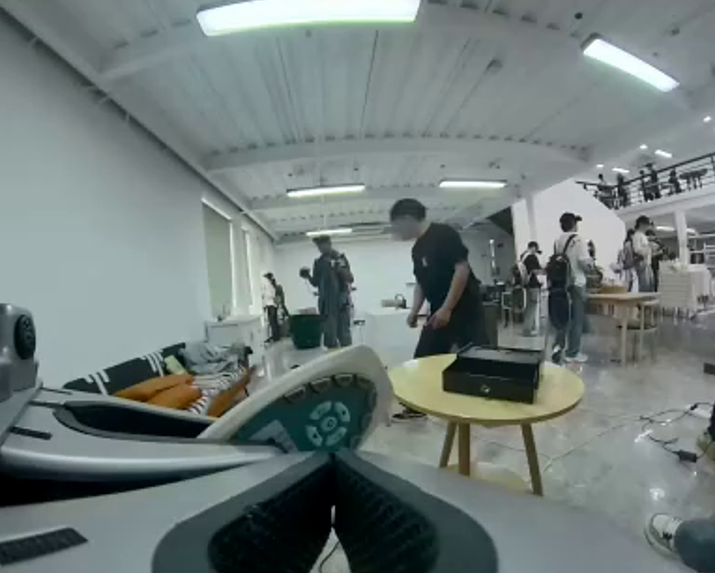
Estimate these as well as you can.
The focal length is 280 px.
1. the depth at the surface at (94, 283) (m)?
1.604 m
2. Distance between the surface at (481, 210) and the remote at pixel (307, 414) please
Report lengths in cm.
617.5 cm
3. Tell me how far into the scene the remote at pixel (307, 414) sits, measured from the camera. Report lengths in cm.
13.5 cm
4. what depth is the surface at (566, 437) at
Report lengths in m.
1.553 m
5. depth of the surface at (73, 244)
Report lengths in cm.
141.7 cm
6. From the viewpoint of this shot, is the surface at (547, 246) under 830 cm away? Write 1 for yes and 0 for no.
1
